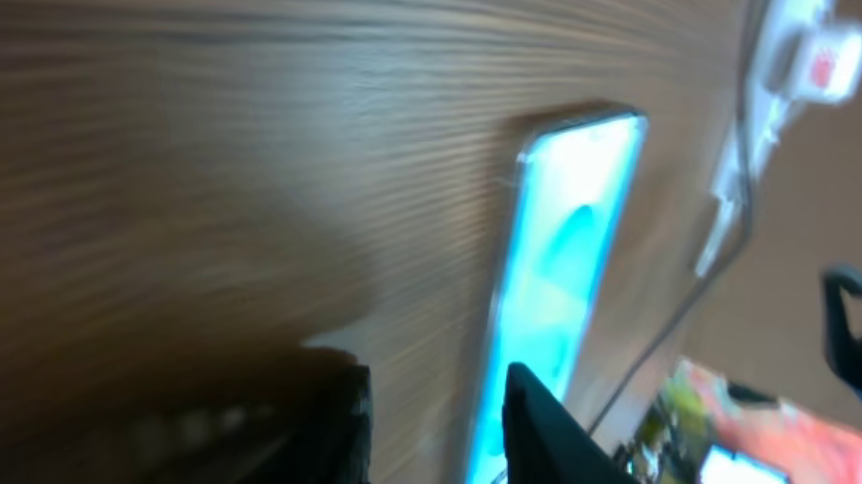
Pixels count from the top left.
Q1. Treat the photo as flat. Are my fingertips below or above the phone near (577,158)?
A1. below

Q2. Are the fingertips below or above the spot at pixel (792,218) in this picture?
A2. below

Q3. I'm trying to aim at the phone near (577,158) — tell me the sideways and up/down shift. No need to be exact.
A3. right: 0.04 m; up: 0.03 m

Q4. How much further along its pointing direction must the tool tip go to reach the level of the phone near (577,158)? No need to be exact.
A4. about 0.06 m

